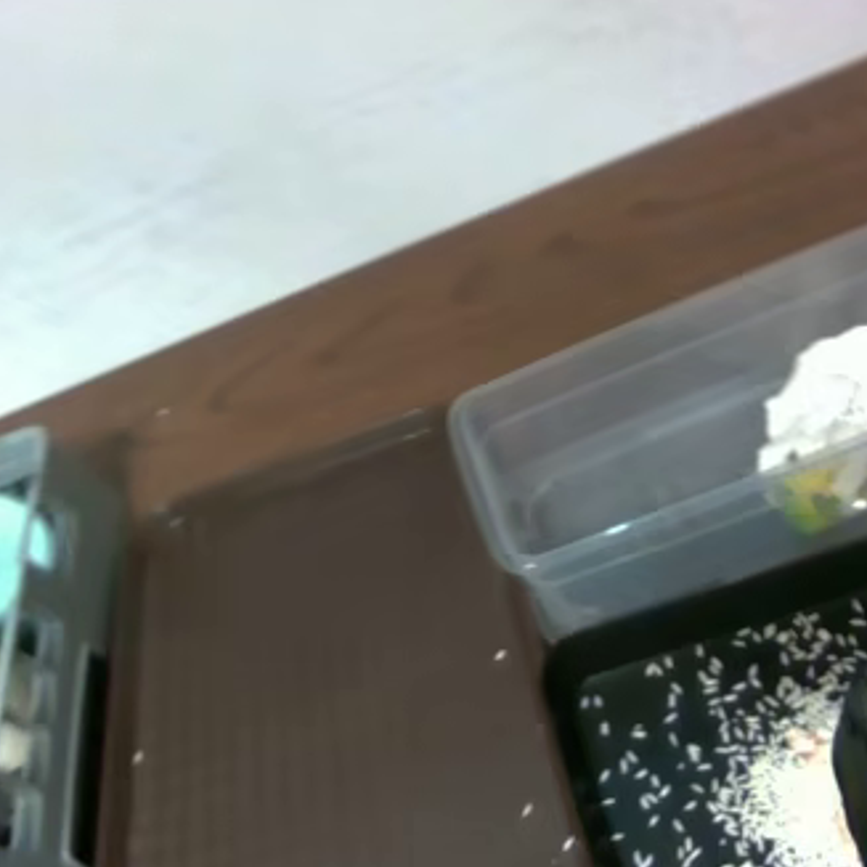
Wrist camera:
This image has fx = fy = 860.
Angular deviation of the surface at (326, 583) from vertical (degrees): 90
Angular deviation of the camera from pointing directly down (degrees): 43
